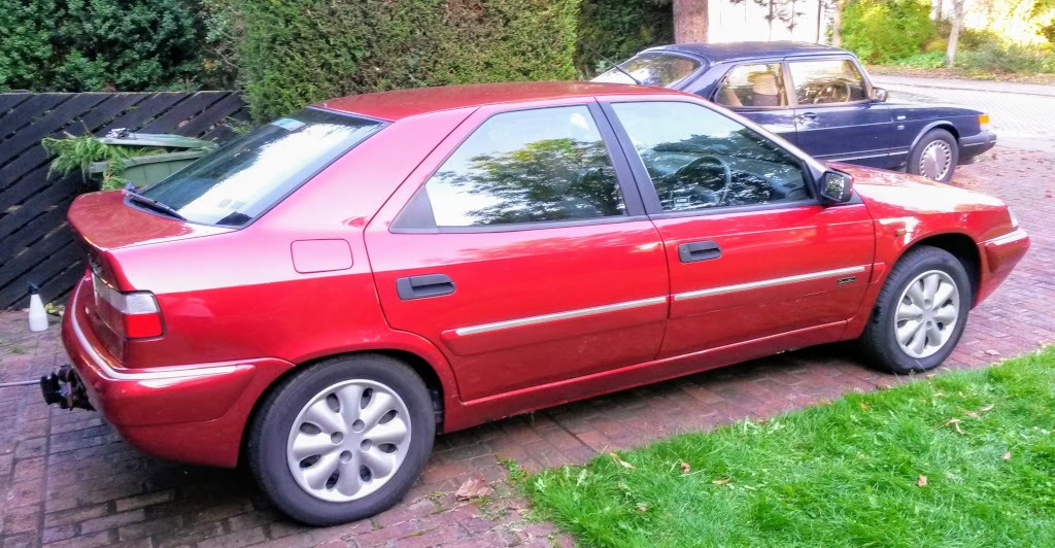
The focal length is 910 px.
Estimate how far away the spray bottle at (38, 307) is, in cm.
600.8
